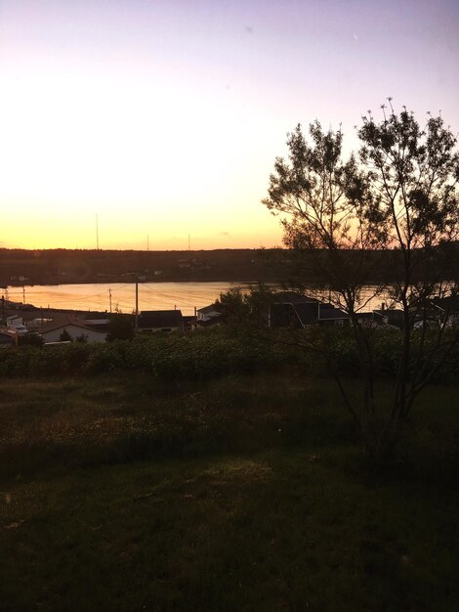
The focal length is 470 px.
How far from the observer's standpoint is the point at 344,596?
3.62 meters

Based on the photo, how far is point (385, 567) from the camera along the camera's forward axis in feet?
13.2

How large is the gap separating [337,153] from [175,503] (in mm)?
4866

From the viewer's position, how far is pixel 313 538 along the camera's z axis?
4.49 metres

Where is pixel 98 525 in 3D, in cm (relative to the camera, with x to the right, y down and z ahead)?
(-134, 223, 479)

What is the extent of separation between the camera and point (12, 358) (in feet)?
46.5

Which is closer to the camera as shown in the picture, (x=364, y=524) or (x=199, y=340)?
(x=364, y=524)

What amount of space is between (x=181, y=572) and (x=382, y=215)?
4576mm

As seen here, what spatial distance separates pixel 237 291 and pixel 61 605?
15.3 feet

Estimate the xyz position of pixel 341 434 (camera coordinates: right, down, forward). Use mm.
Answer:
(1821, 2092, 7660)

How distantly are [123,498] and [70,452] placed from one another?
5.79 feet

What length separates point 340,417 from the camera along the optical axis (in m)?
8.09

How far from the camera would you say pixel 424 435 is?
21.7 feet

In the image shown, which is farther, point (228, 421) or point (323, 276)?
point (228, 421)

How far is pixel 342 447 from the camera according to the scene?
7.07 meters

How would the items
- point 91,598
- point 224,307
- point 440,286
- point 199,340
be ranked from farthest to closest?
point 199,340 → point 224,307 → point 440,286 → point 91,598

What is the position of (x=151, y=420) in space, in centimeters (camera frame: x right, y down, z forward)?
(-132, 195, 797)

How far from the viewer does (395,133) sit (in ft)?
19.0

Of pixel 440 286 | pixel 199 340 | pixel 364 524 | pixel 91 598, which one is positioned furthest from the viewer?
pixel 199 340

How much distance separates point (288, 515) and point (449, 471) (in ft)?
7.54

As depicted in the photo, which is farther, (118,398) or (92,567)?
(118,398)

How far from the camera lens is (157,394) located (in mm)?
10383

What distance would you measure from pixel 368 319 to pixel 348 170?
2.41 m
